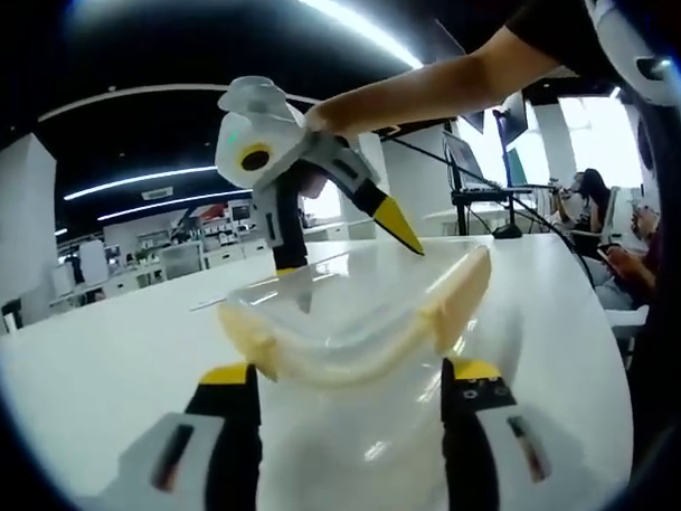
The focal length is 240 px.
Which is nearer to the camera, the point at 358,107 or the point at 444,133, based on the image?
the point at 358,107

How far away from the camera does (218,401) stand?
66mm

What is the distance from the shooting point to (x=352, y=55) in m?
2.100

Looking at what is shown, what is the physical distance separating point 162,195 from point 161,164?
169.9cm

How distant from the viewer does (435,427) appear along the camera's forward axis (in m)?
0.097

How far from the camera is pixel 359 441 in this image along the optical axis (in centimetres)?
10.1

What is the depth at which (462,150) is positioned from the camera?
82.9 cm

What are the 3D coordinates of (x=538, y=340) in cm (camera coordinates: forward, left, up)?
(13.4, -16.3, -7.1)

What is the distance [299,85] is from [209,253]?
2460 millimetres

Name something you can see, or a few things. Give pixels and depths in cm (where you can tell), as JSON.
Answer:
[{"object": "white table", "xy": [105, 377]}, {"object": "yellow latches", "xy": [457, 293], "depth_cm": 10.1}]

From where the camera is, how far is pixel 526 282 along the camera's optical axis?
24.8cm

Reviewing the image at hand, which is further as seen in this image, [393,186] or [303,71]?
[393,186]

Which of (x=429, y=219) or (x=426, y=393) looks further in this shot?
(x=429, y=219)

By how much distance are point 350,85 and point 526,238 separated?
11.113 ft

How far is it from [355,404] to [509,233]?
0.638 metres

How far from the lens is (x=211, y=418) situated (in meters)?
0.055

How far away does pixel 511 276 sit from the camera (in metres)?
0.280

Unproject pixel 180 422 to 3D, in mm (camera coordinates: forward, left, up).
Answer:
(49, 53, -55)
